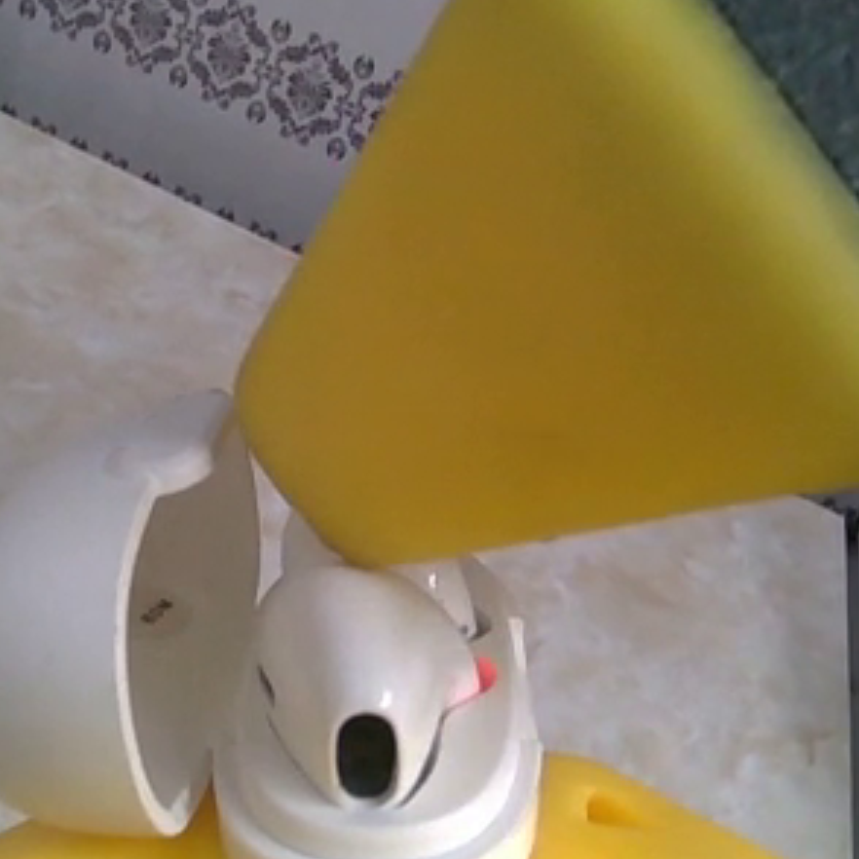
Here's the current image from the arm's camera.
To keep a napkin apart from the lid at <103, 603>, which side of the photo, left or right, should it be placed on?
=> right
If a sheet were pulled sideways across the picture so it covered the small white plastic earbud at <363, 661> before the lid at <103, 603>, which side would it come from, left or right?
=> right
